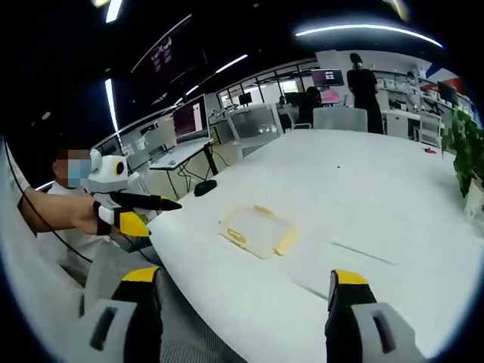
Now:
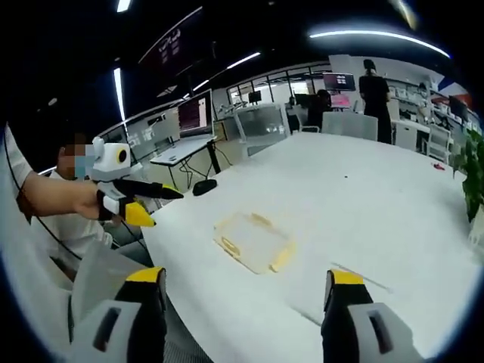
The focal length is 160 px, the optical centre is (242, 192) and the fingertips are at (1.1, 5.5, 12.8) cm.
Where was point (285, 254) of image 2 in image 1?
[288, 238]
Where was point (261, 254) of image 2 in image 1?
[265, 241]
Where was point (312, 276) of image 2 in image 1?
[316, 256]
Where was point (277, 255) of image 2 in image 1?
[281, 241]
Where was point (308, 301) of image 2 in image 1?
[314, 278]
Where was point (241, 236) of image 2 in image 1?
[246, 226]
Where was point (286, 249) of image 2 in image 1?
[289, 235]
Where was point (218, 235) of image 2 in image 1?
[224, 228]
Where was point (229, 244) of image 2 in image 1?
[235, 234]
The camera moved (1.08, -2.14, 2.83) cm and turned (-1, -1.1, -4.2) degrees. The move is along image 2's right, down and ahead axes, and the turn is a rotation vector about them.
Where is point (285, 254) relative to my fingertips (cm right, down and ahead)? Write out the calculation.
In image 1: (288, 238)
Lens distortion: too large to triangulate
Depth by eye ≈ 28.4 cm
Right of the camera ≈ 8.2 cm
Down from the camera ≈ 11.9 cm
From the fingertips = (right, down, depth) − fingertips = (8.2, 11.9, 28.4) − (1.1, 5.5, 12.8) = (7.1, 6.4, 15.6) cm
Between the fingers? no
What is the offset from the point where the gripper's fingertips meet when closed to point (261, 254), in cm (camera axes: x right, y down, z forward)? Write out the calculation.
In image 1: (265, 241)
Lens distortion: too large to triangulate
Depth by eye ≈ 29.8 cm
Right of the camera ≈ 3.7 cm
Down from the camera ≈ 12.3 cm
From the fingertips = (right, down, depth) − fingertips = (3.7, 12.3, 29.8) − (1.1, 5.5, 12.8) = (2.6, 6.8, 17.0) cm
Between the fingers? no
